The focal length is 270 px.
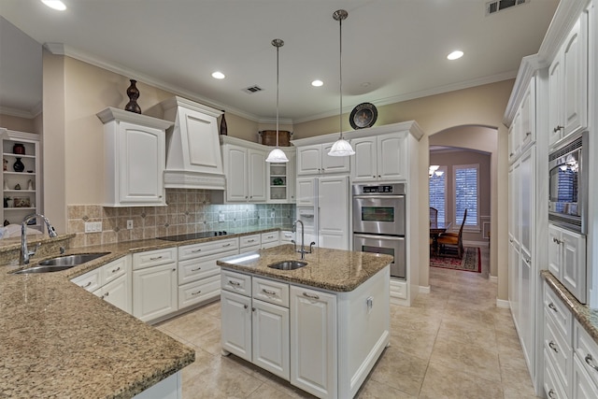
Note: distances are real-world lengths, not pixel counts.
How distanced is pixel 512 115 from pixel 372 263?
7.78ft

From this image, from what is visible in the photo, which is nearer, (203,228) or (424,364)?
(424,364)

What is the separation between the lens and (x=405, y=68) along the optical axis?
331cm

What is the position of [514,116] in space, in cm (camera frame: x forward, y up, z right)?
(291, 88, 228)

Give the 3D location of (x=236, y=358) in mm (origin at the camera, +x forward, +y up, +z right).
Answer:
(2396, -1388, -543)

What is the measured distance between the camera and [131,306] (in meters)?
2.80

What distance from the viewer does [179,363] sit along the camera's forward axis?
847 millimetres

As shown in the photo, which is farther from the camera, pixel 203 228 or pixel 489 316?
pixel 203 228

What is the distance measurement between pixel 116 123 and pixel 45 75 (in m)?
0.79

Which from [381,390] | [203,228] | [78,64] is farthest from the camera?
[203,228]

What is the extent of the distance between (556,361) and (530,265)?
0.72 meters

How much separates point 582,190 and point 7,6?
162 inches

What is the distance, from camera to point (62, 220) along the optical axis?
280cm

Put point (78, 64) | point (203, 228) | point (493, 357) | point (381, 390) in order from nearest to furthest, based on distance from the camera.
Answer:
1. point (381, 390)
2. point (493, 357)
3. point (78, 64)
4. point (203, 228)

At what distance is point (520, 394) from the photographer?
6.42 feet

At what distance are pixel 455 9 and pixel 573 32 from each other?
1.09 m

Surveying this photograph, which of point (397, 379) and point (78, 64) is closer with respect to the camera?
point (397, 379)

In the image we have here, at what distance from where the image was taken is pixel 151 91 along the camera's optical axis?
353 centimetres

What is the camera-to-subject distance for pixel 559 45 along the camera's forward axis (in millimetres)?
1665

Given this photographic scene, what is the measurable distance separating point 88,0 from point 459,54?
3.51m

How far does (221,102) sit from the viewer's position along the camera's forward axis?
14.5ft

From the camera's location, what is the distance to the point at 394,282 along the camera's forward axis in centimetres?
363

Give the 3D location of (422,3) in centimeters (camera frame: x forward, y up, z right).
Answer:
(222, 159, 100)
